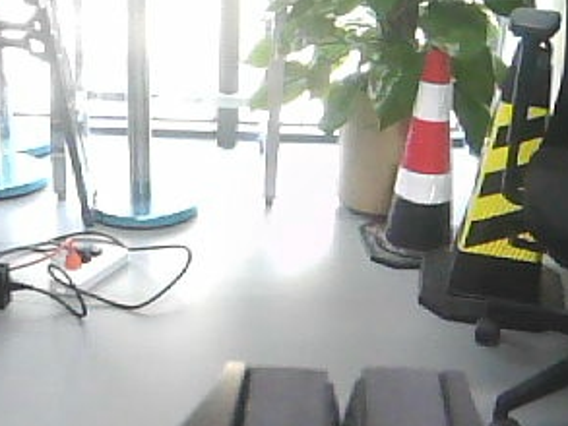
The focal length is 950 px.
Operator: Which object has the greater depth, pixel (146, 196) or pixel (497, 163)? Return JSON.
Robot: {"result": "pixel (146, 196)"}
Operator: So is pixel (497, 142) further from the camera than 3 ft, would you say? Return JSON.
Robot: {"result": true}
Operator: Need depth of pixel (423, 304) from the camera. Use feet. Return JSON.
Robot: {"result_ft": 6.7}
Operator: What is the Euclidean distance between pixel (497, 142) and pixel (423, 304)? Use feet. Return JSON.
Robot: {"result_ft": 1.3}
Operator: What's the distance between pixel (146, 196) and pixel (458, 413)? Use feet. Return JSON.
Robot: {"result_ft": 7.8}
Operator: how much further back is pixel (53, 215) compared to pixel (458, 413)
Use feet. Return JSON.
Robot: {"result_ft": 7.5}
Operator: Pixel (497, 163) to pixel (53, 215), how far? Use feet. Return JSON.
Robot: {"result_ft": 3.7}
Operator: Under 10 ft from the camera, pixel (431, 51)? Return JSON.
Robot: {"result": true}
